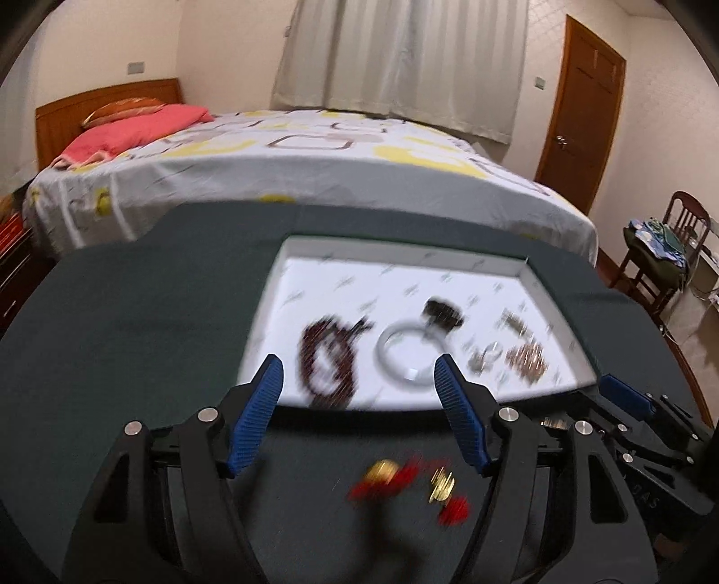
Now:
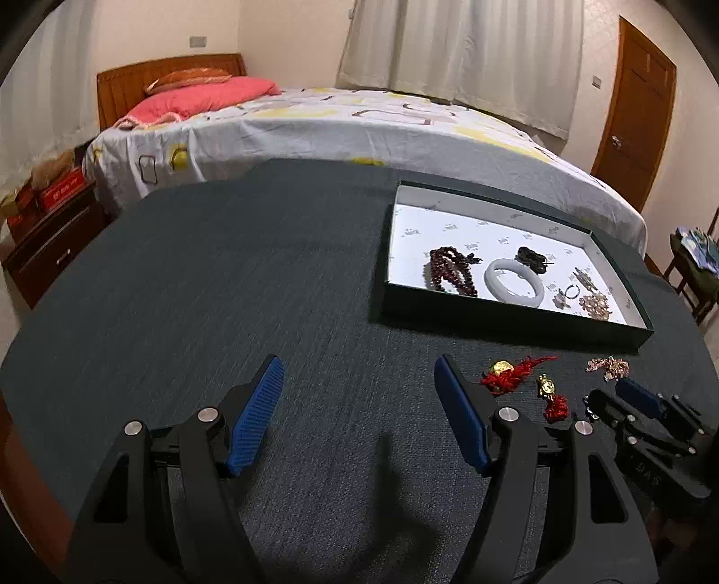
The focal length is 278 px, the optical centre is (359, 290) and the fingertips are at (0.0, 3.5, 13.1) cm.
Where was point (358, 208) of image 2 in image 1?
[246, 268]
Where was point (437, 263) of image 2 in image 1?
[310, 345]
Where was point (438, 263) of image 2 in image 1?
[311, 345]
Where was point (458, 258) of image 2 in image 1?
[341, 330]
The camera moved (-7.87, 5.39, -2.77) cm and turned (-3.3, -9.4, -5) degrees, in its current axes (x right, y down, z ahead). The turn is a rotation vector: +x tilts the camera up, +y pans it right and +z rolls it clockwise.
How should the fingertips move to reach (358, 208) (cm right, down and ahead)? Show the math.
Same point in image 1: (246, 268)
Lens distortion: too large to triangulate
Depth ≈ 34.1 cm
Right of the camera ≈ -0.1 cm
Down from the camera ≈ -10.3 cm
From the fingertips = (right, down, depth) - fingertips = (-0.1, -10.3, 34.1) - (0.0, 3.5, 13.1) = (-0.1, -13.8, 21.0) cm
Between the fingers? no
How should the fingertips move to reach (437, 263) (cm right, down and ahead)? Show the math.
Same point in image 1: (310, 345)
Lens distortion: small
Without the rotation = (310, 345) rotated by (3.3, 9.4, 5) degrees = (353, 325)
Parallax in x = 353 - 437 = -84 px
Pixels from centre = 353 - 359 = -6 px
Depth = (focal length × move right - pixels from centre × move ahead) / parallax = (278 × (-7.87) - (-6) × (-2.77)) / (-84) = (-2187.86 - 16.62) / (-84) = -2204.48 / (-84) = 26.2 cm
Right of the camera ≈ 7.7 cm
Down from the camera ≈ -2.6 cm
From the fingertips = (right, down, depth) - fingertips = (7.7, -2.6, 26.2) - (0.0, 3.5, 13.1) = (7.7, -6.1, 13.1) cm
Between the fingers? no
